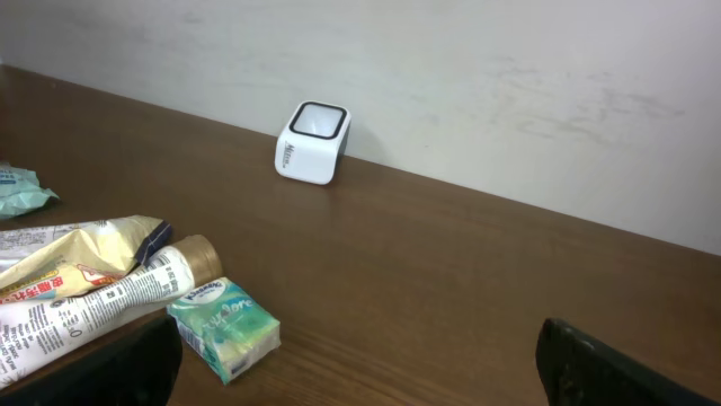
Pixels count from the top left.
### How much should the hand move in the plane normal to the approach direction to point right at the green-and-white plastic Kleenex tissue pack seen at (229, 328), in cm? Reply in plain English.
You'd move 9.4 cm to the left and 12.2 cm down.

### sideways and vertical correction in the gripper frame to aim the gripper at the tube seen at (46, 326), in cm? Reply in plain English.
In the gripper's own frame, pointing the fingers straight at the tube seen at (46, 326) calls for a shift of 19.7 cm to the left and 9.6 cm down.

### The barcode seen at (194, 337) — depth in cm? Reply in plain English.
Maybe 26.1 cm.

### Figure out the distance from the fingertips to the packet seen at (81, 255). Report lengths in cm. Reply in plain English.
About 29.0 cm from the packet seen at (81, 255).

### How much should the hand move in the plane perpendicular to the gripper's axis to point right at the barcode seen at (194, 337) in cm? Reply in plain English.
11.8 cm to the left and 12.6 cm down.

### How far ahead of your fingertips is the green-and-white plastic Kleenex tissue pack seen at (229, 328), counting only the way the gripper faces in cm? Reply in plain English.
About 13.0 cm.

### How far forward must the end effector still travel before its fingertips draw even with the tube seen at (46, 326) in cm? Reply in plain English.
About 10.2 cm along the axis.

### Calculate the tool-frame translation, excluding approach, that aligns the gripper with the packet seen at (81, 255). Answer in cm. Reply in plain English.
The in-plane displacement from the gripper axis to the packet seen at (81, 255) amounts to 21.9 cm to the left and 8.6 cm down.

